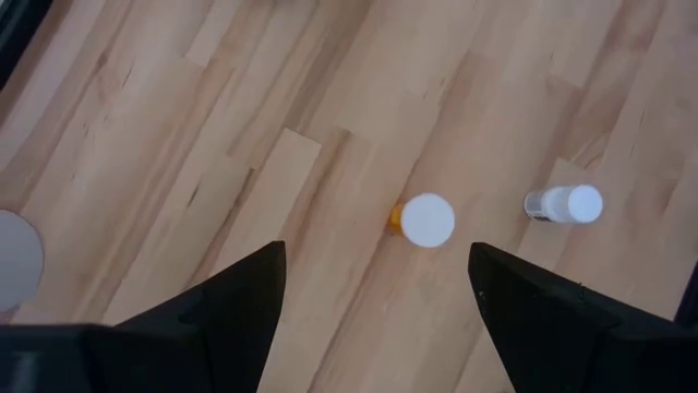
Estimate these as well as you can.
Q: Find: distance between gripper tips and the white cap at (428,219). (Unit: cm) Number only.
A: 19.3
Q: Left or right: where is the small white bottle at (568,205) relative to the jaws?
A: right
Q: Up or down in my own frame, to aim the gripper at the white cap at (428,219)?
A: down
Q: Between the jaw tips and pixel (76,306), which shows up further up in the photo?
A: The jaw tips
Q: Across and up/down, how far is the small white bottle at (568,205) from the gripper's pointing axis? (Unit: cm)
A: 18.3 right, 5.6 down
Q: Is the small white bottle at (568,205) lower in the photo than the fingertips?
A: No
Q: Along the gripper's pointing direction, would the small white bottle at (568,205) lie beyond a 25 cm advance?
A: No
